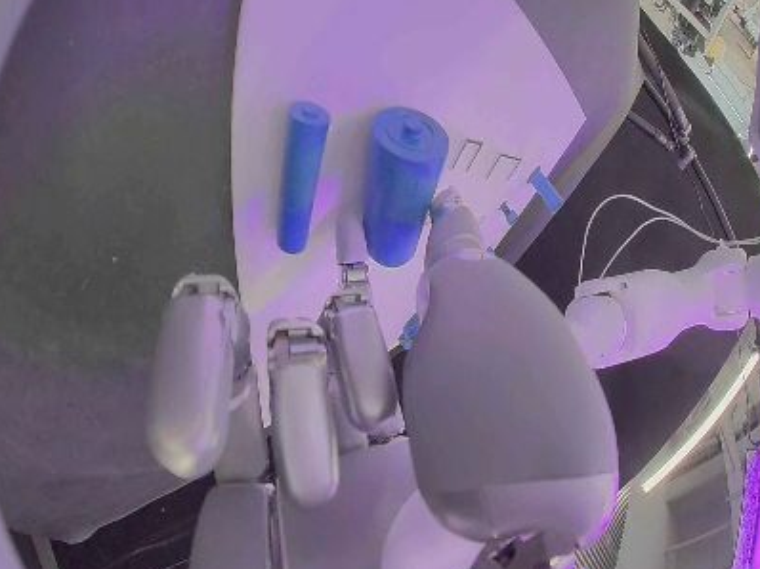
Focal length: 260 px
Q: Could you tell me how long the thin rod is in the real world (cm)? Reply in plain English.
A: The maximum extent of the thin rod is roughly 4.9 centimetres.
